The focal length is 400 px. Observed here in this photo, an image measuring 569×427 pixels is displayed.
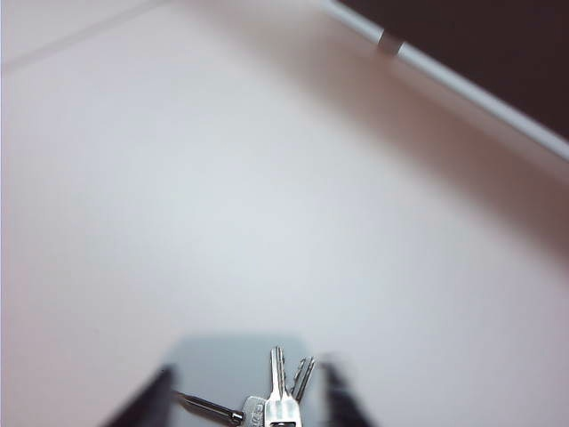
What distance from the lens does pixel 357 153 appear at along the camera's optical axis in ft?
1.137

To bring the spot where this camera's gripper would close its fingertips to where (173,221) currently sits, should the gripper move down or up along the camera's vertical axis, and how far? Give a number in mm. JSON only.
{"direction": "up", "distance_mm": 31}

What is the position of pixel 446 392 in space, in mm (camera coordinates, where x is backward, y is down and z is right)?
(-248, 110, 96)

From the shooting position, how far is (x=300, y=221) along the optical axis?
295 mm

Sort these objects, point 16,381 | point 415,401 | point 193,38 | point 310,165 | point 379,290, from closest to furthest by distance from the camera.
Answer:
1. point 16,381
2. point 415,401
3. point 379,290
4. point 310,165
5. point 193,38

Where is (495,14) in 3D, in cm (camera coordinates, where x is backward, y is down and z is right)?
(-34.5, -16.8, 17.5)

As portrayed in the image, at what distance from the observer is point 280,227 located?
290 millimetres

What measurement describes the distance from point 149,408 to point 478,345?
0.251 m

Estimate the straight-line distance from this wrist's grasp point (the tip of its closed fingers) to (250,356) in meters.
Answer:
0.148

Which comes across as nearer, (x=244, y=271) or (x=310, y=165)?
(x=244, y=271)

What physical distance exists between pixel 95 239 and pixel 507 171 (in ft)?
1.135

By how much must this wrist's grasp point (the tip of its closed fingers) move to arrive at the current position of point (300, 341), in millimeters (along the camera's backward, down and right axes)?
(-151, 42, 16)

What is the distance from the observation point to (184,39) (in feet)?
1.257

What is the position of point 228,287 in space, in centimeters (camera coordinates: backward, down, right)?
(-25.6, 4.8, -3.8)

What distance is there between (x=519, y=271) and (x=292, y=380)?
19.8cm

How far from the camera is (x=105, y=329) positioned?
228mm

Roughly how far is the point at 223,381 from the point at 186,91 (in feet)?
0.777

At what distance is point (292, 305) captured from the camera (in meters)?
0.259

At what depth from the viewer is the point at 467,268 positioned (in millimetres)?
303

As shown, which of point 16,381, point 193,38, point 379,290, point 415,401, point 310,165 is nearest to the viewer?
point 16,381

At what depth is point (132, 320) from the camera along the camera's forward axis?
0.234 metres

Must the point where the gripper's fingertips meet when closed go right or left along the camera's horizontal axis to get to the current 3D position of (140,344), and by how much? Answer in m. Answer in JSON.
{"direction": "left", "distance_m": 0.074}

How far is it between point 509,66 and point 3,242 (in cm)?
41.6

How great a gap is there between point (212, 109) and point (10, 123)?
0.146 meters

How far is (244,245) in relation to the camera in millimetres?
276

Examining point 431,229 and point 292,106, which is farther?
point 292,106

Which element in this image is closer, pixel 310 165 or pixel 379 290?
pixel 379 290
